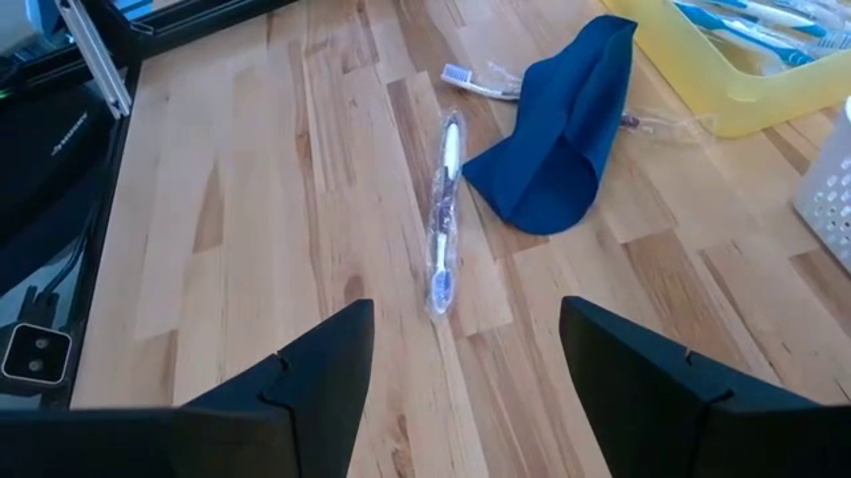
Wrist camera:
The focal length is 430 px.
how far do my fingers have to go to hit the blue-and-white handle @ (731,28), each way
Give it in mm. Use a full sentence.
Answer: Measured from the fingertips in the gripper frame, the blue-and-white handle @ (731,28) lies 224mm right, 94mm up and 278mm forward.
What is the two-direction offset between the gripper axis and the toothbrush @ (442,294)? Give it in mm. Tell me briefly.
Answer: You'd move 5mm left and 89mm down.
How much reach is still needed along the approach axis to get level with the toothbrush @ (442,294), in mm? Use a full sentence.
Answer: Depth-wise, along the approach, the toothbrush @ (442,294) lies in front of the fingers by 178mm.
